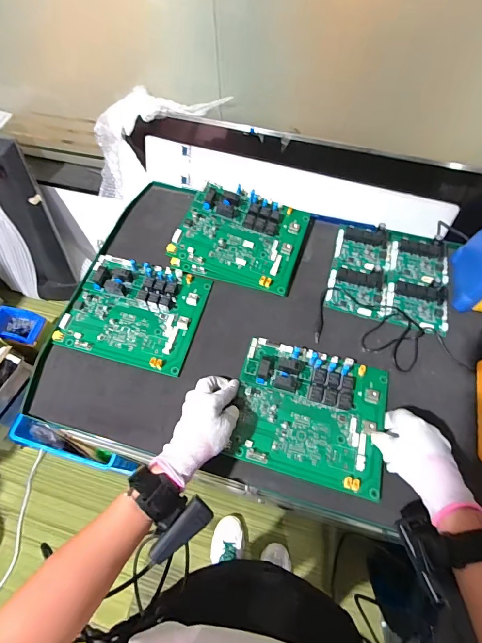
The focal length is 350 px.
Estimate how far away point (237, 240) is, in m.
0.587
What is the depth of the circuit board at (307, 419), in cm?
47.3
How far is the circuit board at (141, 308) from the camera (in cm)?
55.7
